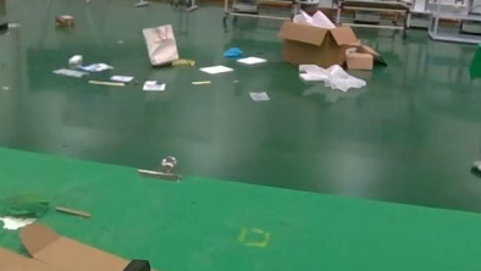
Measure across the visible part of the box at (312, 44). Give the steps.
Physical size ≈ 59.5 cm
Edges: (284, 42), (346, 48)
Size in pixels = √((346 - 284)² + (48 - 42)²) = 62 px
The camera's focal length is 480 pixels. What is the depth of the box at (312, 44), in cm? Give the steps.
Depth = focal length · physical size / size in pixels = 480 · 59.5 / 62 = 460.6 cm
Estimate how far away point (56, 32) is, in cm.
529.1
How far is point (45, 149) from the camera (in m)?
2.630
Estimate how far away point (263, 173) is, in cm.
256.4
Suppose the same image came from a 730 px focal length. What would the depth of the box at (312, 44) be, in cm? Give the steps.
Depth = focal length · physical size / size in pixels = 730 · 59.5 / 62 = 700.6 cm
